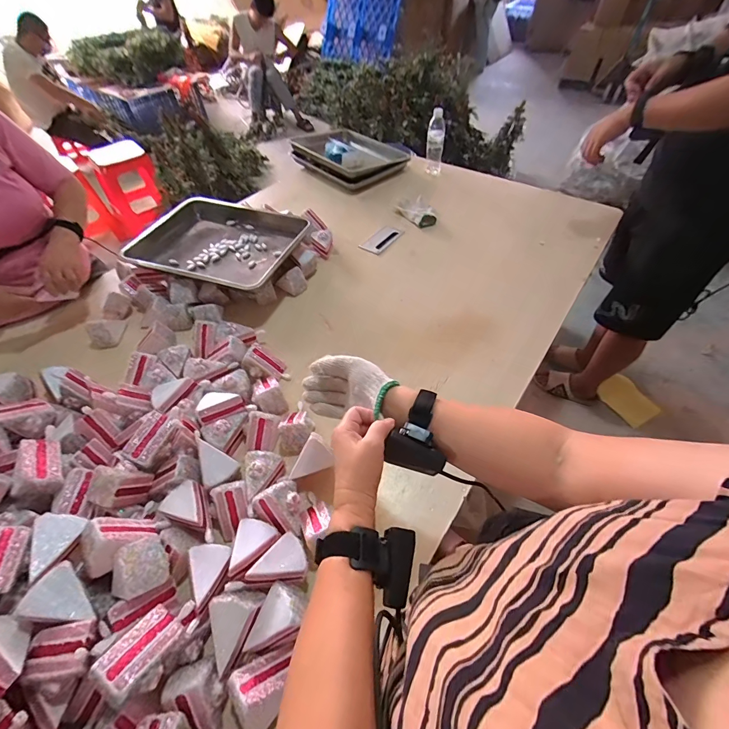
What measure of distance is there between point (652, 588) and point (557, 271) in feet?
3.56

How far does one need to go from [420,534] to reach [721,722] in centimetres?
48.8

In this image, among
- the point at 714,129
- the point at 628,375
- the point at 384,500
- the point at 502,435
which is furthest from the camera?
the point at 628,375

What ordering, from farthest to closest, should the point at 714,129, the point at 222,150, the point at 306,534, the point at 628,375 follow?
the point at 222,150 → the point at 628,375 → the point at 714,129 → the point at 306,534

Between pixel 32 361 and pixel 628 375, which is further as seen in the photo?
pixel 628 375

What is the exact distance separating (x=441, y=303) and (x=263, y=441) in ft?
2.19

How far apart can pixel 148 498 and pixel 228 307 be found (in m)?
0.51

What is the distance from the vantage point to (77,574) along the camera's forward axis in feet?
1.57

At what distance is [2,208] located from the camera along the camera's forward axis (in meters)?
0.80

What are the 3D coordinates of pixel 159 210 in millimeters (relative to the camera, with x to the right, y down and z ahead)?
(-1363, -1024, 2341)

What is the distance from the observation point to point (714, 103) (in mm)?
788

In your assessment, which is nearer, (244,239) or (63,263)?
(63,263)

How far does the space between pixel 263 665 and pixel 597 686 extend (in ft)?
1.47

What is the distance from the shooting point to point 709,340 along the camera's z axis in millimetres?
1769

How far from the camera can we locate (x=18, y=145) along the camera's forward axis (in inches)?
31.69

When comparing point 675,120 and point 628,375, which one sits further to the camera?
point 628,375

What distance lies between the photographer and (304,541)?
0.54 meters

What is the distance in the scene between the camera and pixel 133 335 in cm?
89.0

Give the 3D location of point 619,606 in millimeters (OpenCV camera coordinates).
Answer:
(139, 132, 191)

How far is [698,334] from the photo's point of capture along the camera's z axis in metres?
1.78

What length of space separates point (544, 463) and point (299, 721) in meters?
0.29

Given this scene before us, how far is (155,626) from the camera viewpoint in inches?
17.59

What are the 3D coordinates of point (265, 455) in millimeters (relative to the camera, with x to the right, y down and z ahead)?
(-179, 164, 632)
